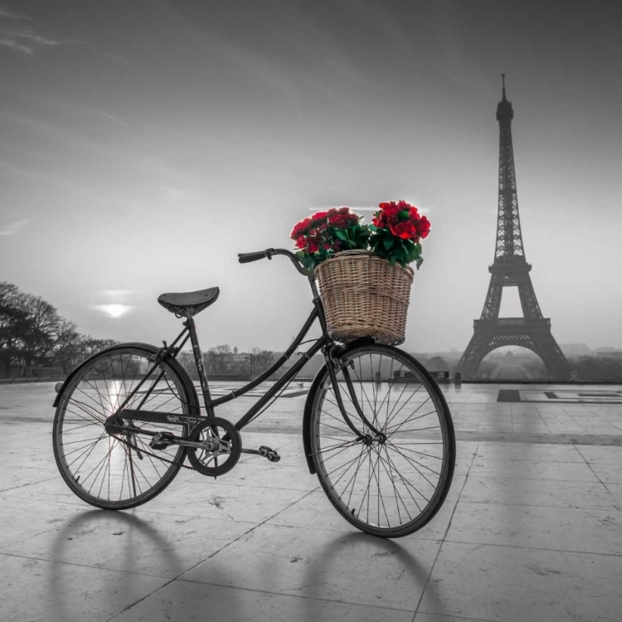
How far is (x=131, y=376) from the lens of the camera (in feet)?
10.6

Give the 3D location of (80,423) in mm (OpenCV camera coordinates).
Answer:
(-2752, 1344, 6938)

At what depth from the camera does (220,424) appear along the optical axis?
2576 mm

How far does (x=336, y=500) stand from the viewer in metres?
2.53

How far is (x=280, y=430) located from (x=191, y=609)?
173 inches

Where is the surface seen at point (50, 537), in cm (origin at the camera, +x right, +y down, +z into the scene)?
(-108, 94, 240)

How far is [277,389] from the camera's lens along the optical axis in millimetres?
2641

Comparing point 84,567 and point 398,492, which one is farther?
point 398,492

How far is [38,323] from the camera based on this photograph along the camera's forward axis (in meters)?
34.0

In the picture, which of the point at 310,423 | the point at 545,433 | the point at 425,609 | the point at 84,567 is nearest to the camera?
the point at 425,609

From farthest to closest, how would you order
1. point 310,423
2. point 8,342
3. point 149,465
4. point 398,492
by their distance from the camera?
point 8,342
point 149,465
point 398,492
point 310,423

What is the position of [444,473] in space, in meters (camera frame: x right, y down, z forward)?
(0.52, 0.63, 2.26)

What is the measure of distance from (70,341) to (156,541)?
1418 inches

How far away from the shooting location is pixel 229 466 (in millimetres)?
2500

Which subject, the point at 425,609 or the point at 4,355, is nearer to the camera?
the point at 425,609

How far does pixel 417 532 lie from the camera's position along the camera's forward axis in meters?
2.47

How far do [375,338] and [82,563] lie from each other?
140 centimetres

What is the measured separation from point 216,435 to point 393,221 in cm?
123

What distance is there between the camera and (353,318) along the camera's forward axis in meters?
2.35

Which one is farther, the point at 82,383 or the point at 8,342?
the point at 8,342

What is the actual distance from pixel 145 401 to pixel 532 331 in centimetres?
3847

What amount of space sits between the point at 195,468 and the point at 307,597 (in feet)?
3.37

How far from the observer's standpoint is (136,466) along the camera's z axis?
141 inches
